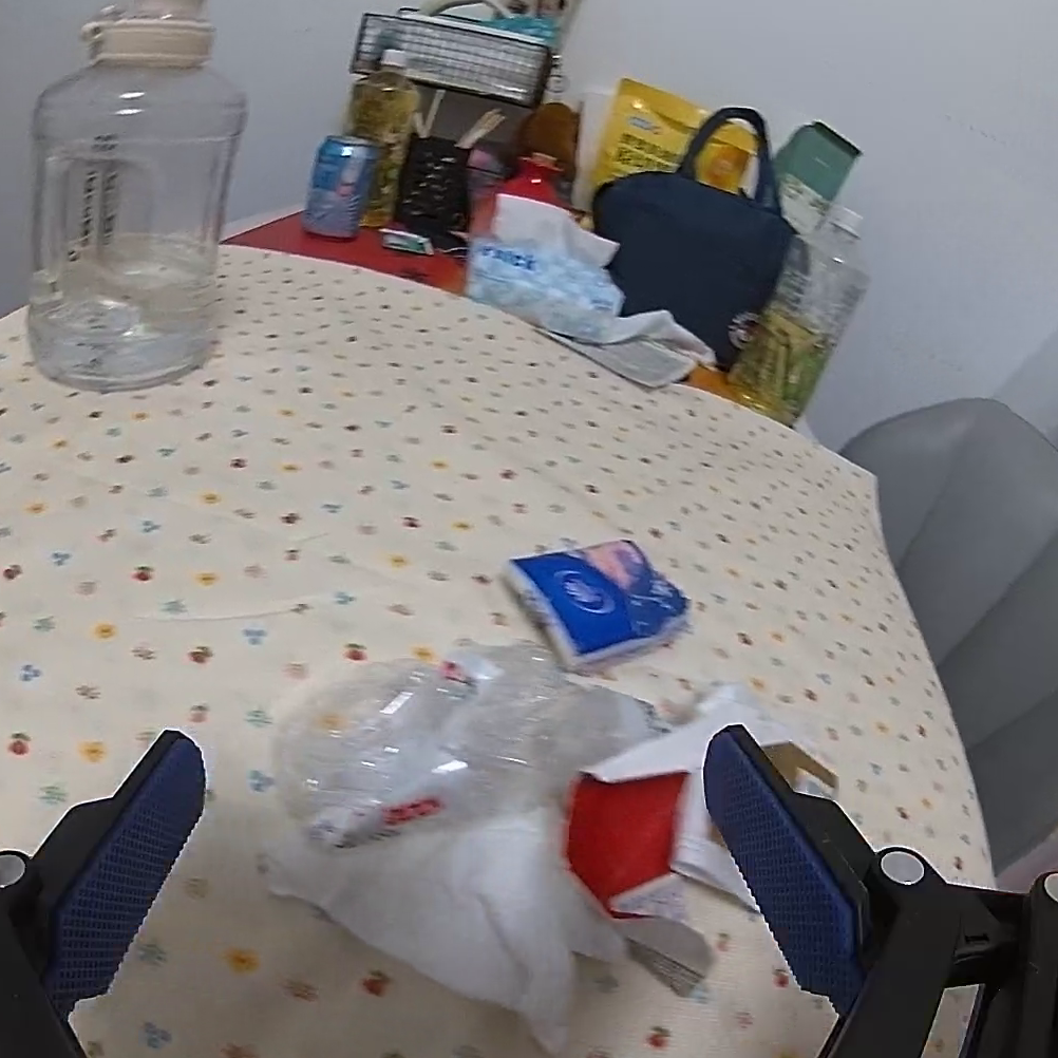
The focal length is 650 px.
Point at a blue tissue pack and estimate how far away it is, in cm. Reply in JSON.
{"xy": [600, 604], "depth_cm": 26.4}
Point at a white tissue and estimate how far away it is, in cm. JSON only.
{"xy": [473, 910], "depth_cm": 16.6}
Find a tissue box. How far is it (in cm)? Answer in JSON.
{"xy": [542, 277], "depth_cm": 53.5}
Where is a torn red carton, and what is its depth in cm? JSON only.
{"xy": [626, 826], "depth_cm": 16.6}
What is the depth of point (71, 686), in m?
0.190
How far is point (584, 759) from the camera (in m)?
0.176
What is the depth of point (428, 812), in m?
0.153
